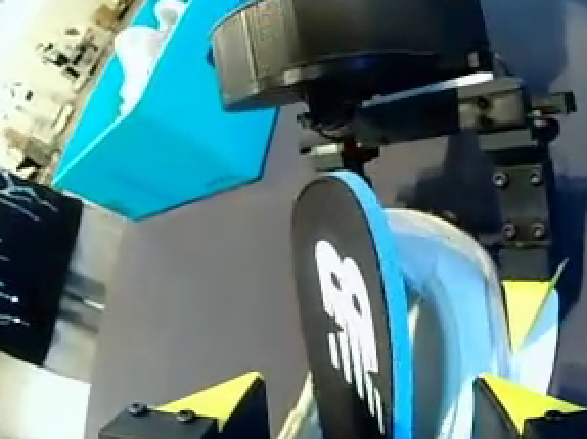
[request] What distance is the spot at pixel (344, 331) from the camera at (mm)?
[reply] ~133 millimeters.
[request] What distance is the spot at pixel (583, 105) from the camera at (mm)?
[reply] ~207 millimeters.
[request] What distance is the spot at pixel (311, 395) from the camera at (mm)?
[reply] ~164 millimeters.
[request] What distance is the spot at pixel (162, 123) from the camera at (mm)?
[reply] ~346 millimeters.
[request] What distance is the spot at pixel (307, 58) from the camera at (mm)?
[reply] ~111 millimeters.
[request] What distance is the spot at pixel (37, 423) from the camera at (mm)?
[reply] ~3188 millimeters.
[request] Range to the spot at pixel (170, 319) (mm)?
[reply] ~439 millimeters.
